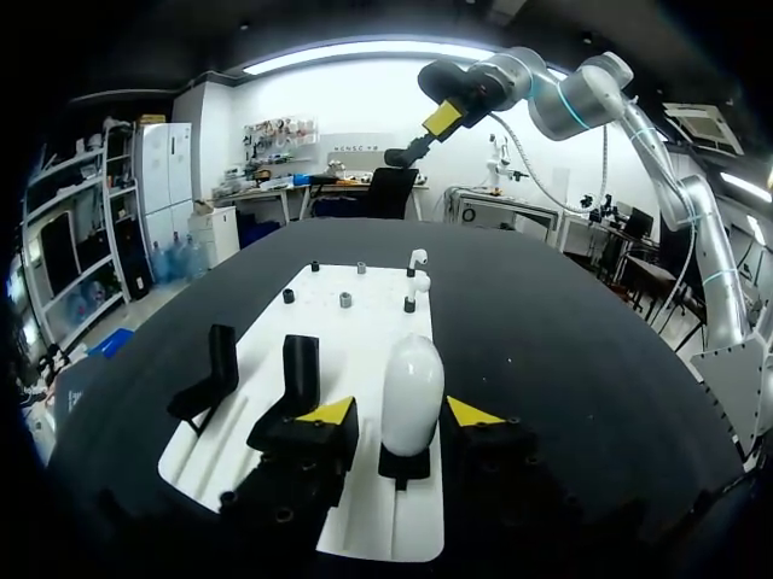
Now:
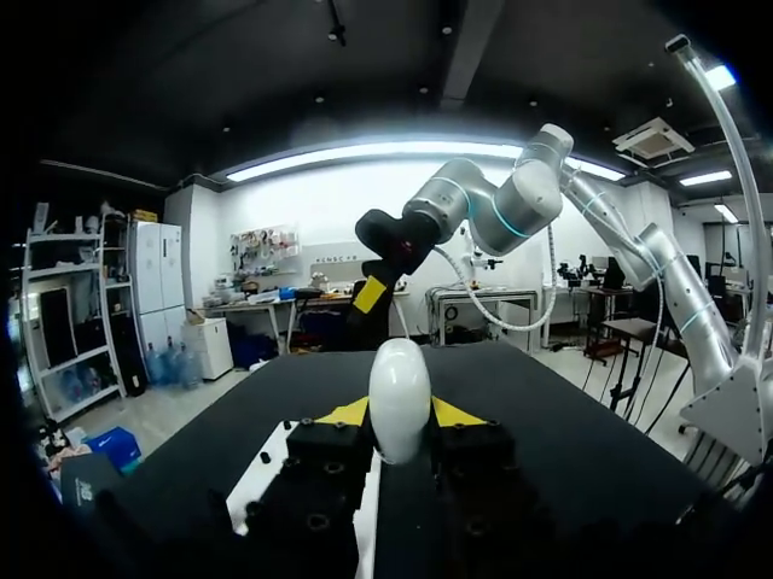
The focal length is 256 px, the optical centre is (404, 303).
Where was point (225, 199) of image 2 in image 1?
[239, 93]
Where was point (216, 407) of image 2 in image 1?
[228, 264]
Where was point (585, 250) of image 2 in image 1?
[611, 191]
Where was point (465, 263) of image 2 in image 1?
[490, 169]
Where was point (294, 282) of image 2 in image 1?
[309, 169]
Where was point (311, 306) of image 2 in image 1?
[325, 192]
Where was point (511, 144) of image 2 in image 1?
[558, 70]
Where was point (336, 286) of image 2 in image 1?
[353, 174]
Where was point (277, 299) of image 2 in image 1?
[290, 185]
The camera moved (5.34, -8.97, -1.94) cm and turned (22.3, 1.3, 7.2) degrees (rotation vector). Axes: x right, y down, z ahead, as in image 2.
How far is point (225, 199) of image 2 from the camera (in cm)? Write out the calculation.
Same point in image 1: (239, 93)
Lens distortion: too large to triangulate
Depth by eye ~ 299.5 cm
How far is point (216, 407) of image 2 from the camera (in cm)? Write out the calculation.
Same point in image 1: (228, 264)
Lens distortion: too large to triangulate
Depth by eye ~ 35.8 cm
